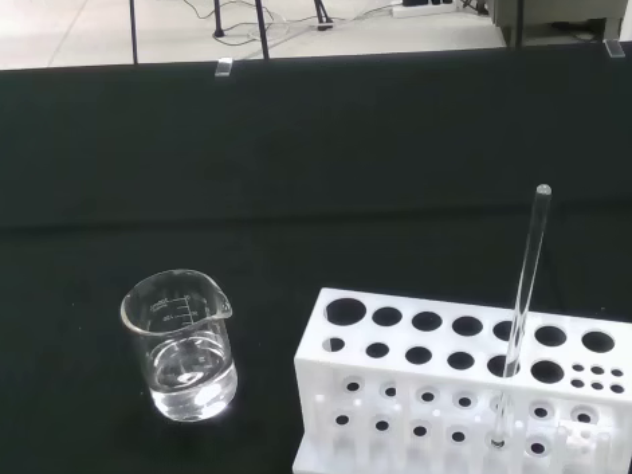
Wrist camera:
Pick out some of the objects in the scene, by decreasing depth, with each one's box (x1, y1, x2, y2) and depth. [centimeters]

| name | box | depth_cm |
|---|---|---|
| white power strip | [392, 3, 459, 19] | 298.3 |
| glass beaker | [121, 270, 238, 422] | 62.6 |

